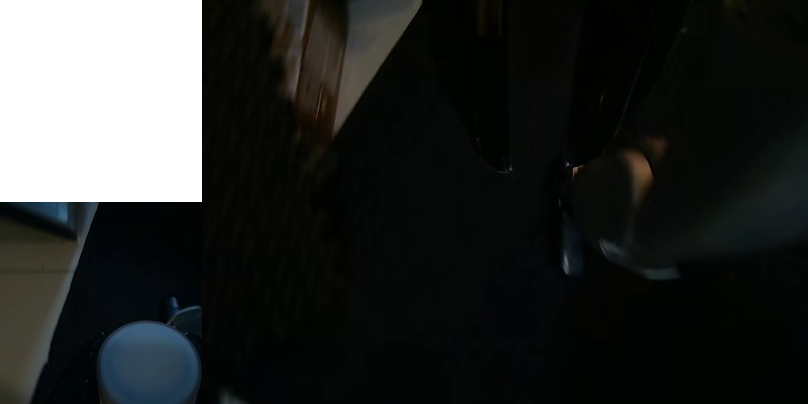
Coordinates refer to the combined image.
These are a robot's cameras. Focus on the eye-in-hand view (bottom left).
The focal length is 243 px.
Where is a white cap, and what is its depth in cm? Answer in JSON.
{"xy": [150, 375], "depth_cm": 7.6}
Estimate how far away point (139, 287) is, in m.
0.609
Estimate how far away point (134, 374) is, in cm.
7.6
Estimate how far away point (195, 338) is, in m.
0.092
